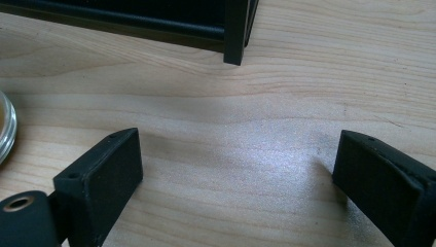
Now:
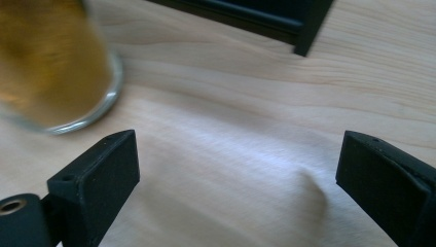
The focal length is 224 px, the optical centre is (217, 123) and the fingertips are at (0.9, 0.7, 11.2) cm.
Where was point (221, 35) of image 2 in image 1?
[145, 52]
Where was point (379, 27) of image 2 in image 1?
[316, 21]
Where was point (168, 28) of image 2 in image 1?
[82, 51]
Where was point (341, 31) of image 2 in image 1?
[276, 30]
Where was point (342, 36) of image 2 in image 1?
[278, 35]
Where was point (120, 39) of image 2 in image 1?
[24, 71]
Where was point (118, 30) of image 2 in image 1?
[22, 60]
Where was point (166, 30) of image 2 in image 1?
[80, 53]
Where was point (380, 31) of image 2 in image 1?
[318, 25]
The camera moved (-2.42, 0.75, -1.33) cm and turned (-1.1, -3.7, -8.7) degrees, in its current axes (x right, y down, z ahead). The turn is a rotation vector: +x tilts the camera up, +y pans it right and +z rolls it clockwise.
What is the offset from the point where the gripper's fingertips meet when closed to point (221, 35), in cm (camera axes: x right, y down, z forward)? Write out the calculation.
Match in image 1: (145, 52)
Lens distortion: small
With the camera's turn undone = (145, 52) rotated by (1.1, 3.7, 8.7) degrees = (172, 40)
Disparity in x = 172 - 221 = -49 px
Pixels from centre = 172 - 217 = -45 px
Depth = (focal length * move right - pixels from centre * move ahead) / disparity = (224 * (-2.42) - (-45) * (-1.33)) / (-49) = (-542.08 - 59.85) / (-49) = -601.93 / (-49) = 12.3 cm
Right of the camera = (x - centre x) * depth / focal length = (221 - 217) * 12.3 / 224 = 0.2 cm
Down from the camera = (y - centre y) * depth / focal length = (35 - 123) * 12.3 / 224 = -4.8 cm
From the fingertips = (right, down, depth) - fingertips = (0.2, -4.8, 12.3) - (0.9, 0.7, 11.2) = (-0.7, -5.5, 1.1) cm
If I closed now, would that point be between the fingertips? no
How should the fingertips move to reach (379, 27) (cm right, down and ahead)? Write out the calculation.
Match in image 1: (316, 21)
Lens distortion: small
With the camera's turn undone = (316, 21) rotated by (1.1, 3.7, 8.7) degrees = (350, 30)
Disparity in x = 350 - 379 = -29 px
Pixels from centre = 350 - 217 = 133 px
Depth = (focal length * move right - pixels from centre * move ahead) / disparity = (224 * (-2.42) - 133 * (-1.33)) / (-29) = (-542.08 - (-176.89)) / (-29) = -365.19 / (-29) = 12.6 cm
Right of the camera = (x - centre x) * depth / focal length = (379 - 217) * 12.6 / 224 = 9.1 cm
Down from the camera = (y - centre y) * depth / focal length = (27 - 123) * 12.6 / 224 = -5.4 cm
From the fingertips = (right, down, depth) - fingertips = (9.1, -5.4, 12.6) - (0.9, 0.7, 11.2) = (8.2, -6.1, 1.4) cm
If I closed now, would that point be between the fingertips? no
